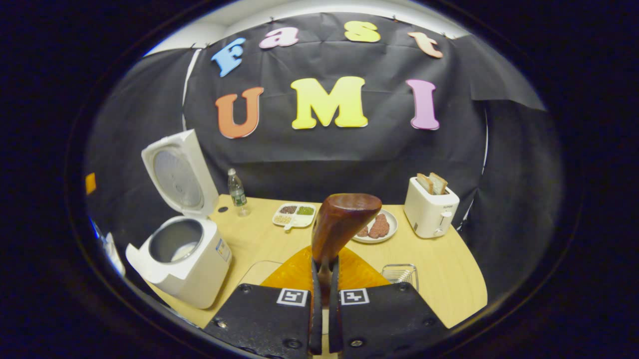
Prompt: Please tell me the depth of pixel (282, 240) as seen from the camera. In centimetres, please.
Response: Around 49.7 centimetres.

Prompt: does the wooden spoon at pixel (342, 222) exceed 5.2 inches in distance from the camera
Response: No.

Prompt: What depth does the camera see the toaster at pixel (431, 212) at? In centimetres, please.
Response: The toaster at pixel (431, 212) sits about 38.6 centimetres away.

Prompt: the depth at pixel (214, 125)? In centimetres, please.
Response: About 68.9 centimetres.

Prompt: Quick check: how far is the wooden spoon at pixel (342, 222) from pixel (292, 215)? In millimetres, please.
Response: 567 millimetres

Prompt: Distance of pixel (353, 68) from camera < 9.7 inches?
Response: No.

